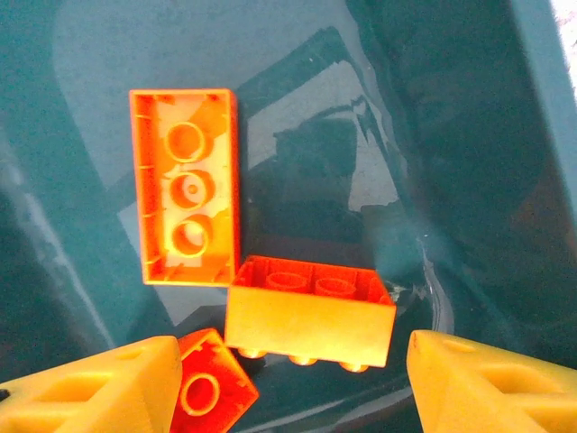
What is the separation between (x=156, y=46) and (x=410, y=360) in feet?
0.414

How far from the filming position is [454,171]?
0.314 feet

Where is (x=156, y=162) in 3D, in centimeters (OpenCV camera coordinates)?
(-4.4, -1.8, 11.7)

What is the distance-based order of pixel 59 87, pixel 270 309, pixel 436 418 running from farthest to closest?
pixel 59 87 > pixel 270 309 > pixel 436 418

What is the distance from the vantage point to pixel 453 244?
115mm

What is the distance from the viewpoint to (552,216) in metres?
0.065

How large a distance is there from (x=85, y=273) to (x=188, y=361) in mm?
53

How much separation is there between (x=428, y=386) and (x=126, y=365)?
67 millimetres

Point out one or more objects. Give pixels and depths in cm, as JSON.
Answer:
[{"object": "upside-down orange oblong brick", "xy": [187, 185], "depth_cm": 11.9}]

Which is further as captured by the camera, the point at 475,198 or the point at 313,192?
the point at 313,192

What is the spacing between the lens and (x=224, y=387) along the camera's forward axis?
12.7 cm

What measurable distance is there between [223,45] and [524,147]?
0.095 meters

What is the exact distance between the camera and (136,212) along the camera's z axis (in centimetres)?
13.0

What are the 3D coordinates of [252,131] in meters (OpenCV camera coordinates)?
(-0.013, -0.030, 0.122)

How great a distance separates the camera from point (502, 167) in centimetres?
7.4

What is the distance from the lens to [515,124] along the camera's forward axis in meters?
0.065

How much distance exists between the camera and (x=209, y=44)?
118 mm

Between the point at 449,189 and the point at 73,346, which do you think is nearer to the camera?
the point at 449,189
